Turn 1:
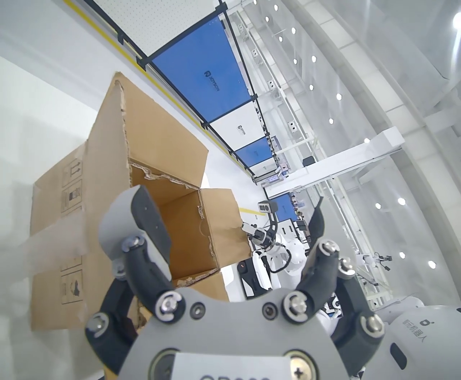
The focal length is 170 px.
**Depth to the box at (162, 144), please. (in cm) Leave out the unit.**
37

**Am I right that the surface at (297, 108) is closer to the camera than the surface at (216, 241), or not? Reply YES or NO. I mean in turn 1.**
NO

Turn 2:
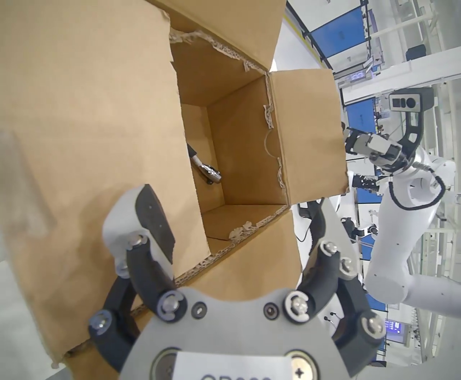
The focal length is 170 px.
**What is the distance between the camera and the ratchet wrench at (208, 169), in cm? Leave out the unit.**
34

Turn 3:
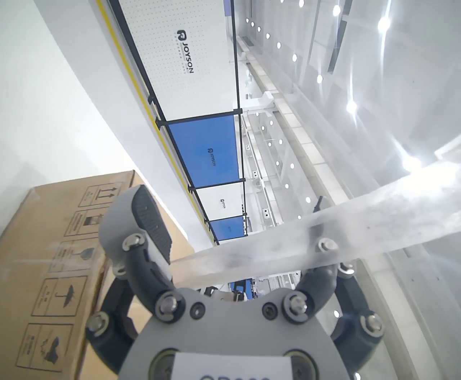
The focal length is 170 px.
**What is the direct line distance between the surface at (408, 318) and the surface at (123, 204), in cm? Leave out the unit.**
765

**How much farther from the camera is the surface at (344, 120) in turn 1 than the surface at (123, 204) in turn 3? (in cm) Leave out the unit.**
592

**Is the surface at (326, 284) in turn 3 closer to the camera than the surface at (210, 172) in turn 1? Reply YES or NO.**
YES

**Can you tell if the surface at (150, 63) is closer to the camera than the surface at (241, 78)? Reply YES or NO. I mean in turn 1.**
YES

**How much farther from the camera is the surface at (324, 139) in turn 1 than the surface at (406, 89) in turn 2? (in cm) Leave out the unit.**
626

